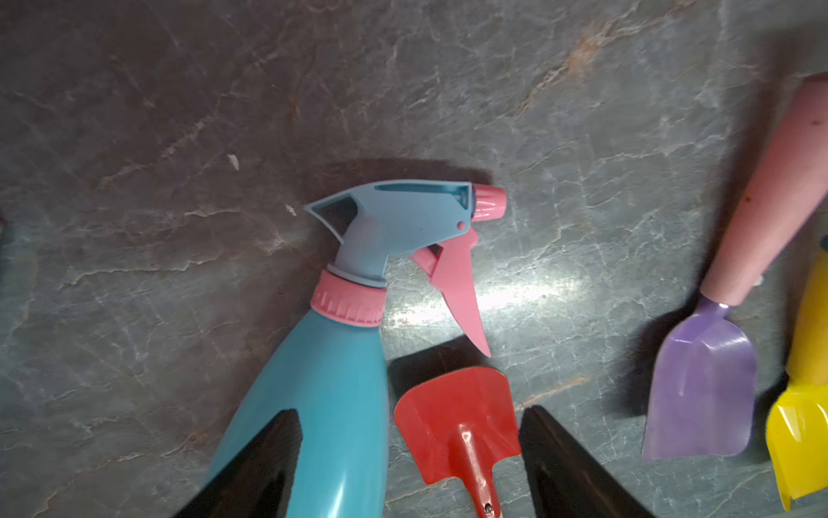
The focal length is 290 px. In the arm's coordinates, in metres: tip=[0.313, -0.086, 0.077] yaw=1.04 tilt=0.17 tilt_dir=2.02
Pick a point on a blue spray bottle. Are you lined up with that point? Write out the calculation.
Blue spray bottle: pixel (335, 393)
Spot straight below the gripper: (399, 315)
Gap right in the image ≈ -0.026 m
Gap up in the image ≈ -0.003 m
Image right, in the arm's axes = (cos(yaw), sin(yaw)) = (cos(1.04), sin(1.04)) = (0.506, 0.862)
Image up, in the arm's axes = (-sin(yaw), cos(yaw)) = (-0.862, 0.506)
Move = gap right * image right + gap up * image up = -0.026 * (0.506, 0.862) + (-0.003) * (-0.862, 0.506) = (-0.011, -0.024) m
New position = tip + move = (0.313, -0.086) + (-0.011, -0.024) = (0.302, -0.110) m
Length of the move = sqrt((-0.011)^2 + (-0.024)^2) = 0.026 m
Lined up (within 0.02 m)? 0.026 >= 0.02, so no
